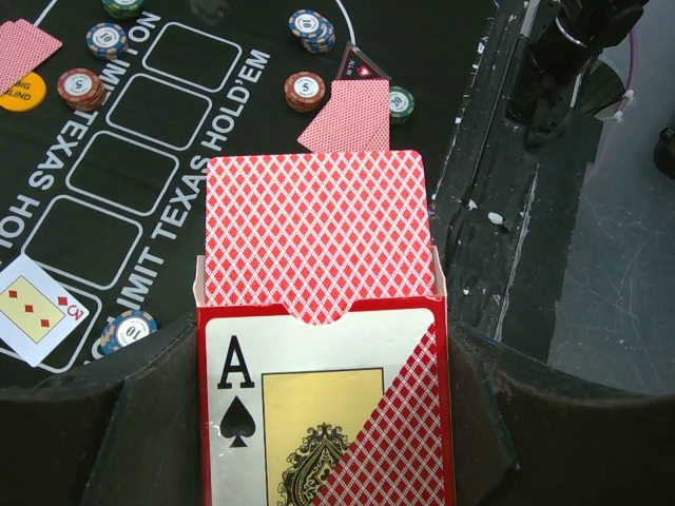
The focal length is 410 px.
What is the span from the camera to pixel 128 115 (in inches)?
16.98

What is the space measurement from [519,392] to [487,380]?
0.54 inches

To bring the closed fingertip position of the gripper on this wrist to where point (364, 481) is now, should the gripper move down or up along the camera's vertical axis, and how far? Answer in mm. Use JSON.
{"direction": "down", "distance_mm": 38}

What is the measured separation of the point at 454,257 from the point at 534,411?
37.7cm

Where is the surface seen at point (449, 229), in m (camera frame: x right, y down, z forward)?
(0.127, -0.029, 0.438)

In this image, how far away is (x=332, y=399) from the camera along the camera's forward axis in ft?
0.338

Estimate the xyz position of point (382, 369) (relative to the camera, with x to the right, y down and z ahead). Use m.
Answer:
(0.013, 0.029, 0.104)

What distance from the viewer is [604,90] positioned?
512 millimetres

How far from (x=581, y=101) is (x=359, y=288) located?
53.4 cm

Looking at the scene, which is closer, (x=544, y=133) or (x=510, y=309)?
(x=510, y=309)

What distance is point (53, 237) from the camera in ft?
1.269

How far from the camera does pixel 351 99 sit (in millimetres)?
453

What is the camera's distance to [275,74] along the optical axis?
1.525ft

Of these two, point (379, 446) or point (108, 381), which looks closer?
point (108, 381)

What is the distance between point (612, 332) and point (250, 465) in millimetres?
443

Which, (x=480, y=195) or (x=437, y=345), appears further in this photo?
(x=480, y=195)

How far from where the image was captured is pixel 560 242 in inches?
17.35

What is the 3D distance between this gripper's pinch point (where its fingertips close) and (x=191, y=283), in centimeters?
27.1

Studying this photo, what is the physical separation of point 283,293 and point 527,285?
15.01 inches

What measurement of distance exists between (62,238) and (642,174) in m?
0.632

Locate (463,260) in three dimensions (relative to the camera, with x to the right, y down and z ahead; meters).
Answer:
(0.139, 0.005, 0.428)

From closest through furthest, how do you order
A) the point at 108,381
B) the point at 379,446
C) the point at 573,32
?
the point at 108,381 < the point at 379,446 < the point at 573,32

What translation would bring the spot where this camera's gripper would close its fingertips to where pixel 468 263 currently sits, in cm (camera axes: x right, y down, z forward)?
(14.6, -1.1, 27.8)

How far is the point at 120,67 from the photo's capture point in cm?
44.7

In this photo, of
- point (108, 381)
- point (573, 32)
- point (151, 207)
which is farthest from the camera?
point (573, 32)

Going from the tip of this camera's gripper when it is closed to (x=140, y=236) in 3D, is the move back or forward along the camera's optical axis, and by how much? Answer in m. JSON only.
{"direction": "forward", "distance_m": 0.246}

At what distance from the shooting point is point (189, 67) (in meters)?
0.456
